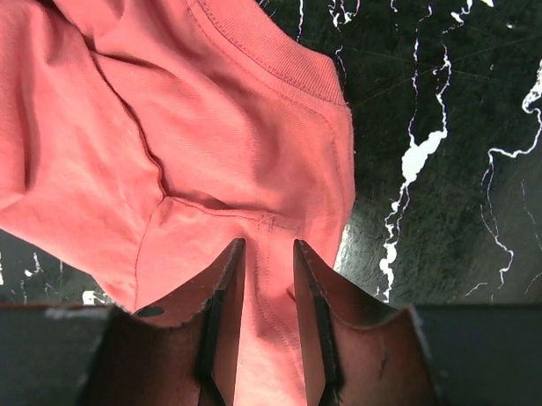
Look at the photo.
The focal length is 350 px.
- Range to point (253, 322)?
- The camera is separated from point (253, 322) by 7.3 inches.
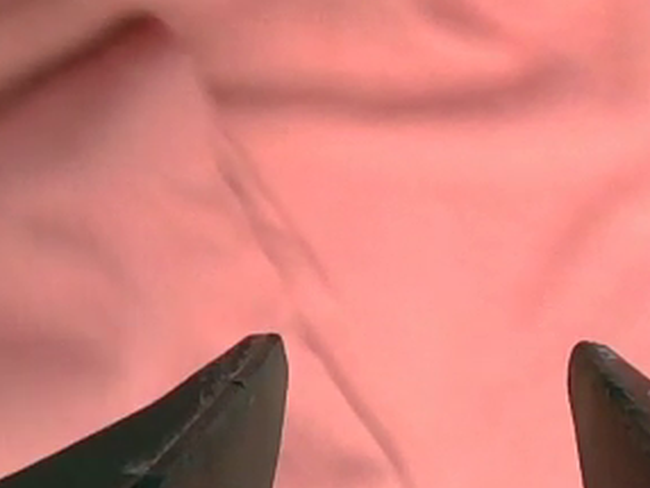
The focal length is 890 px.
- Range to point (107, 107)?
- The camera is separated from point (107, 107) by 7.8 inches.
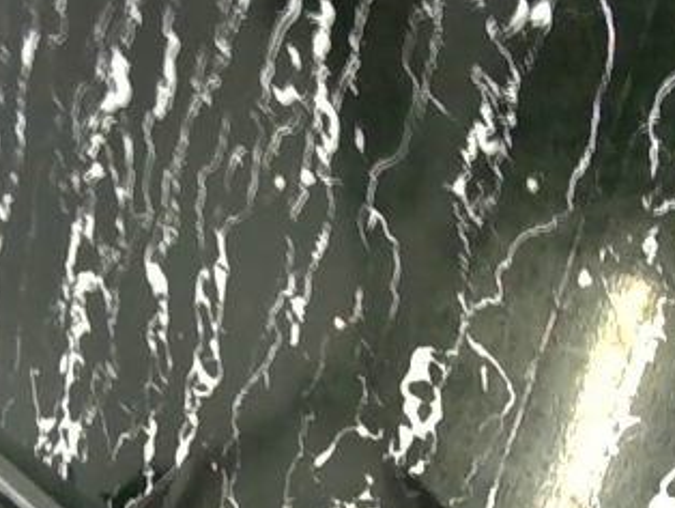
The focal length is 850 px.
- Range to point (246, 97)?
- The camera is separated from point (246, 97) by 19.8 inches.
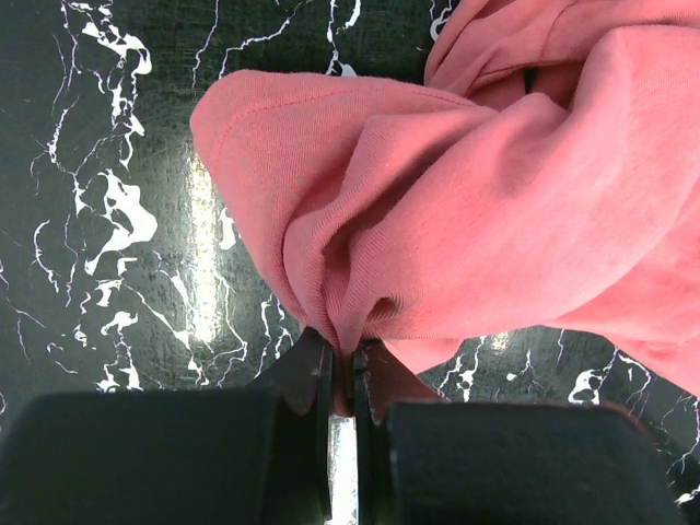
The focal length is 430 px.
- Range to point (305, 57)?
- The camera is separated from point (305, 57) by 8.0 inches.
